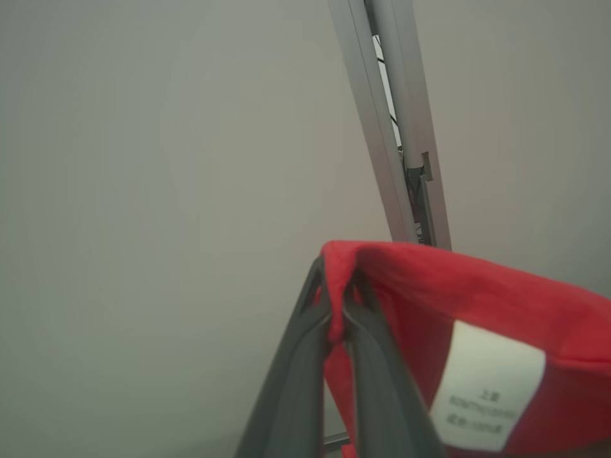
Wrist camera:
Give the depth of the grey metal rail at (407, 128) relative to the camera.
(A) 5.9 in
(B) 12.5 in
(B) 12.5 in
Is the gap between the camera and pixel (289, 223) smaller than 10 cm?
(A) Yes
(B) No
(B) No
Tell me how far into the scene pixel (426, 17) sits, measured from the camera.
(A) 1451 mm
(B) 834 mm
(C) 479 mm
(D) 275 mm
(D) 275 mm
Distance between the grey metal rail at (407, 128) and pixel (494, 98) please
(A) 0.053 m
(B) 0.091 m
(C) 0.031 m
(B) 0.091 m
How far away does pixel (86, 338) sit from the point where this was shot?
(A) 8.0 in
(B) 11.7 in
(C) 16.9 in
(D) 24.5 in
(C) 16.9 in
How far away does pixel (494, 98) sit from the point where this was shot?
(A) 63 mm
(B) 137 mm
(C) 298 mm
(C) 298 mm
